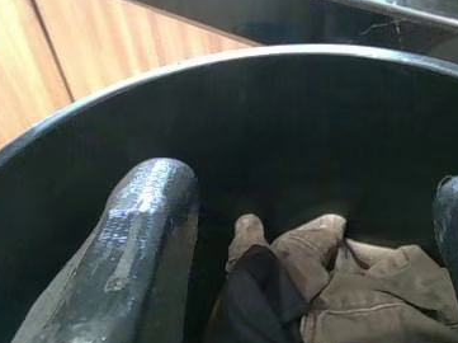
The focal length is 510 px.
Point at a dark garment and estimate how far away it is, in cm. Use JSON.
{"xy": [259, 309], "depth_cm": 31.1}
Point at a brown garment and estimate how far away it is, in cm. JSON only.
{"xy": [383, 302], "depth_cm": 32.5}
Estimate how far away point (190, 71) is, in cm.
30.4
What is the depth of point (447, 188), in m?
0.099
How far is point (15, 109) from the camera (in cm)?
133.6
